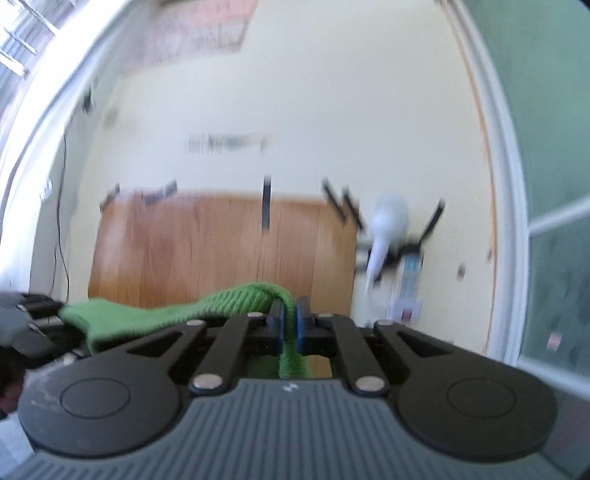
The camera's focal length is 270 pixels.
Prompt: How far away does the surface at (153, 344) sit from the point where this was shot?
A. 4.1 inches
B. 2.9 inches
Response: B

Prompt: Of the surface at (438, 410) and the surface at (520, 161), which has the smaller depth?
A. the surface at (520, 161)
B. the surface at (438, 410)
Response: B

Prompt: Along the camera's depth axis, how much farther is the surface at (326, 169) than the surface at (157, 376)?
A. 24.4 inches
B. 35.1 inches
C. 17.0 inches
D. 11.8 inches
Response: A

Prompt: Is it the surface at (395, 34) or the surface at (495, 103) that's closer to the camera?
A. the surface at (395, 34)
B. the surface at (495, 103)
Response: B

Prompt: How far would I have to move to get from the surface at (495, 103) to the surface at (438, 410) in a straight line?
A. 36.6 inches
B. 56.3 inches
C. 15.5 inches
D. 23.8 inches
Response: A

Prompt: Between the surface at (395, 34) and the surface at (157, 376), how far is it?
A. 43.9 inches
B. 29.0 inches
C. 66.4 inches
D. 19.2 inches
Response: A

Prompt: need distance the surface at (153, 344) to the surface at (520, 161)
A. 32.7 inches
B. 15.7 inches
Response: A

